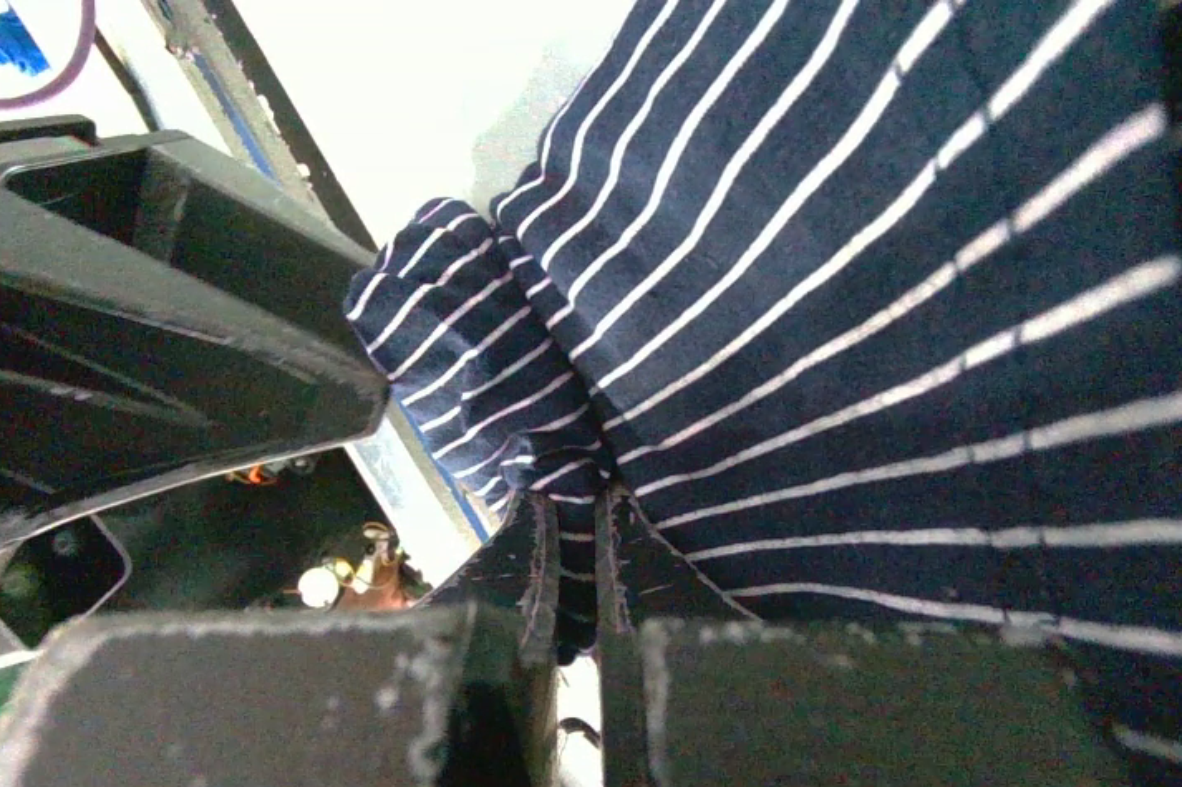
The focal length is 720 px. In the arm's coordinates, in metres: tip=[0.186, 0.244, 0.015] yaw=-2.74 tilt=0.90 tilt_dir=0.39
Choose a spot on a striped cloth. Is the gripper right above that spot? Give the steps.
Striped cloth: pixel (862, 294)
Going straight down, the gripper lands at: (588, 480)
Error right in the picture ≈ 0.044 m
Error up in the picture ≈ 0.084 m
Picture right, in the arm's axes = (cos(yaw), sin(yaw)) = (cos(-2.74), sin(-2.74)) = (-0.920, -0.391)
Picture up, in the arm's axes = (-sin(yaw), cos(yaw)) = (0.391, -0.920)
Move = error right × picture right + error up × picture up = 0.044 × (-0.920, -0.391) + 0.084 × (0.391, -0.920) = (-0.008, -0.094) m
New position = tip + move = (0.186, 0.244) + (-0.008, -0.094) = (0.178, 0.150) m
Distance to move = √((-0.008)² + (-0.094)²) = 0.094 m
Lined up (within 0.02 m)? 0.094 ≥ 0.02, so no
